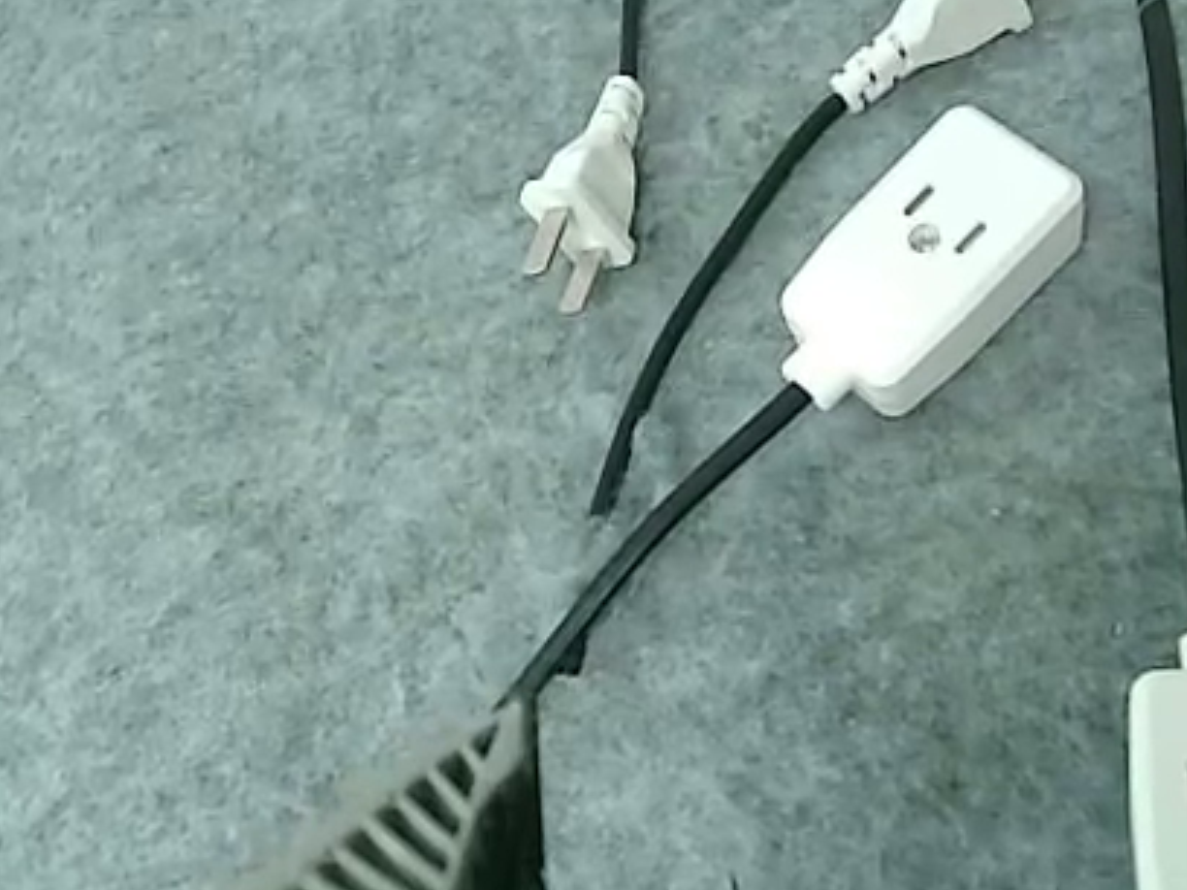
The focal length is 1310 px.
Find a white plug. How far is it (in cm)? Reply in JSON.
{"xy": [970, 222], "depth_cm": 22.8}
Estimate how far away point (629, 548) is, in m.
0.24
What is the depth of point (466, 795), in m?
0.11
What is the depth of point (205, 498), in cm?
27.8
